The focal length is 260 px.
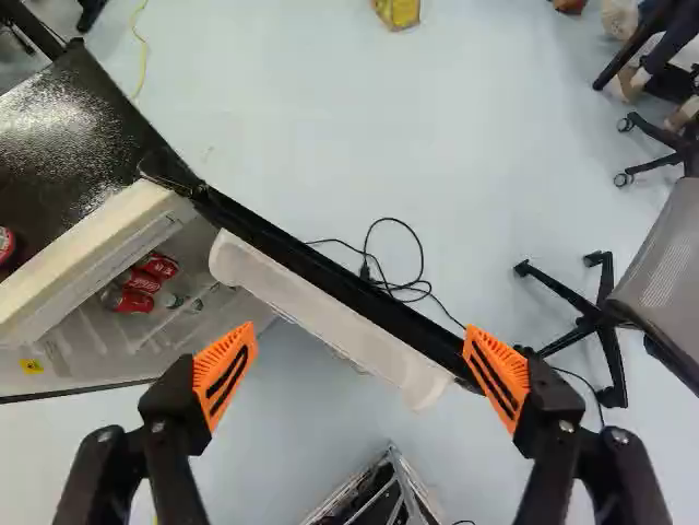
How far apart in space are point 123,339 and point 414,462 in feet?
3.278

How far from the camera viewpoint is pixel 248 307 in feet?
3.048

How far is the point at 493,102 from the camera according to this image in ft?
4.689

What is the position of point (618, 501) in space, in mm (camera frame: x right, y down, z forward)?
(85, 75, 81)

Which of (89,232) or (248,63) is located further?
(248,63)

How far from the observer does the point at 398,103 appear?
142.0 centimetres

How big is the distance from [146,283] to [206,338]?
0.277 m

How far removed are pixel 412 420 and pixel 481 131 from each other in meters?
1.433

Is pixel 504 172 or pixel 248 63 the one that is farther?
pixel 248 63

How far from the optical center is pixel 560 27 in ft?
5.293

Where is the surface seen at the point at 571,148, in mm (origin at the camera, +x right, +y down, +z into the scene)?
(1111, -664, 1356)

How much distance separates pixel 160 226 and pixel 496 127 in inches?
62.74

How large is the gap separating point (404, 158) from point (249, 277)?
3.704 feet

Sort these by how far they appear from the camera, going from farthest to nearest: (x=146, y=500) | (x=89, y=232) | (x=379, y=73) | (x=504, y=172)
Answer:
(x=379, y=73), (x=504, y=172), (x=146, y=500), (x=89, y=232)

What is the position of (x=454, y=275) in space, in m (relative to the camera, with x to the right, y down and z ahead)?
(0.417, 0.005, 1.162)

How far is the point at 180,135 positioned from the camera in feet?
4.472

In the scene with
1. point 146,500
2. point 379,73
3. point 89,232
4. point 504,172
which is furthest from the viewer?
point 379,73

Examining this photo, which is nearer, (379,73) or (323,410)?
(323,410)

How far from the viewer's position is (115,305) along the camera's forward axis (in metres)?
0.595

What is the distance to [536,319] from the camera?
111.5 cm

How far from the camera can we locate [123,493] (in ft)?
0.318

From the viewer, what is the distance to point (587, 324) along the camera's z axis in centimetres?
100.0

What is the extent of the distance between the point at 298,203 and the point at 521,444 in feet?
4.141
